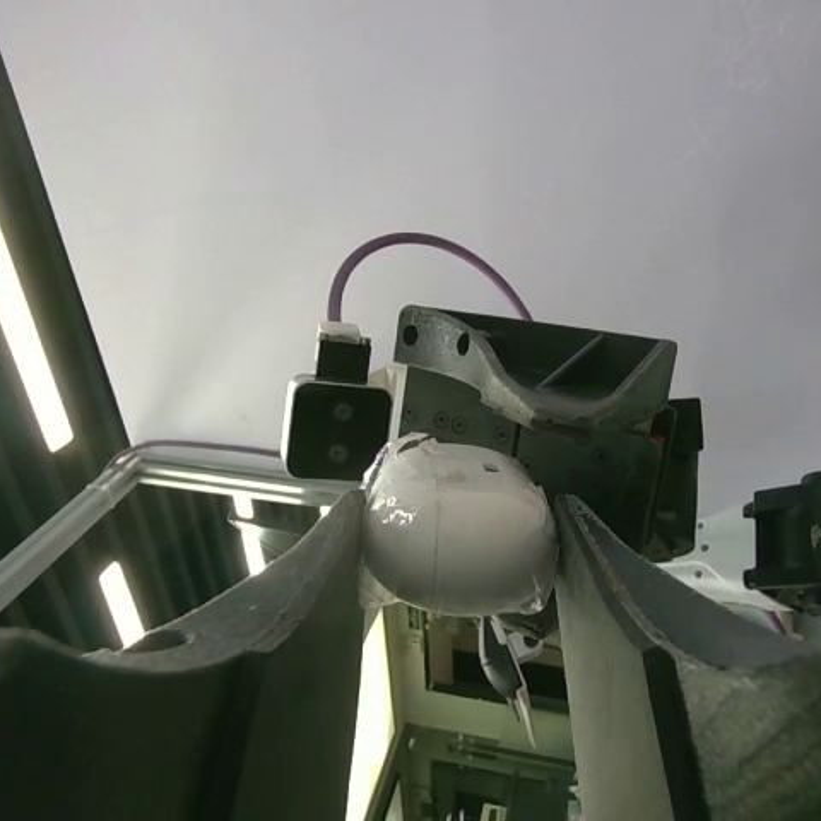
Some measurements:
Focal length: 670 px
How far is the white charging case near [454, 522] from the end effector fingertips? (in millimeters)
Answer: 23
